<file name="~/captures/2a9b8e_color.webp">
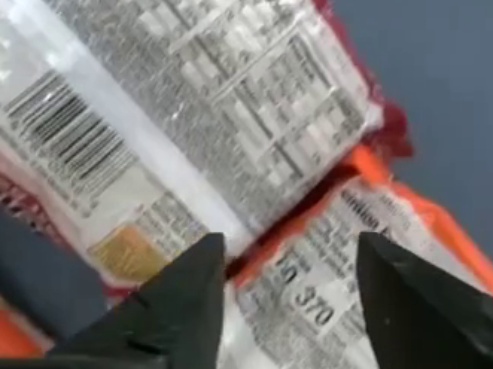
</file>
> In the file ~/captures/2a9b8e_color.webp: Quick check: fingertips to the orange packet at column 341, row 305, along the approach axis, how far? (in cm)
1.6
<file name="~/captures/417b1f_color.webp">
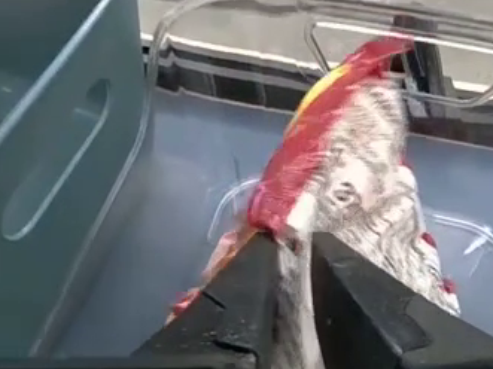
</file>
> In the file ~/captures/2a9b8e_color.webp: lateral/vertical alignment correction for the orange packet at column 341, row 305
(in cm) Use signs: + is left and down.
-1.2, 2.3
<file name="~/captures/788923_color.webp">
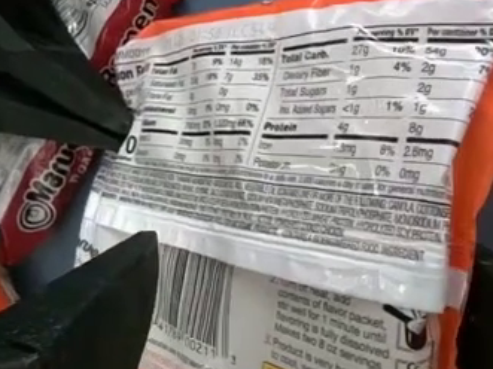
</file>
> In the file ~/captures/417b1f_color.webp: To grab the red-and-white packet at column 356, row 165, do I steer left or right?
right
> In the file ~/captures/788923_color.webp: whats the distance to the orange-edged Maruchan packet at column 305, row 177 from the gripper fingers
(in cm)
1.9
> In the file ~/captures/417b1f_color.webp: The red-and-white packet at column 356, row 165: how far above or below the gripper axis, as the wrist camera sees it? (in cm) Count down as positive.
-1.4
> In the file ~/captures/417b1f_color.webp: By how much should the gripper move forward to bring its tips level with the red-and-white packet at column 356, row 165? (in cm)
2.3
